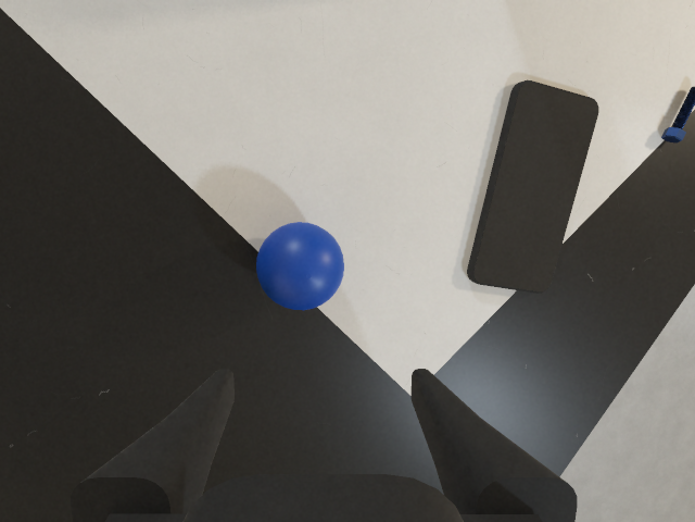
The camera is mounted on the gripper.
What distance is the surface at column 41, row 433 from the camera at (cm)? Leave out the unit.

29.1

What distance is the ball at pixel column 300, row 265 from the camera at (cm)? Leave out the unit.

25.9

What distance is the phone at pixel column 532, row 187 from the camera at (cm)? Leave out the unit.

34.4

What distance is the bolt at pixel column 682, row 116 from the camera at (cm)? Leave out the unit.

36.7

What distance is the surface at column 93, row 258 from the camera at (cm)? Leave out the unit.

27.9

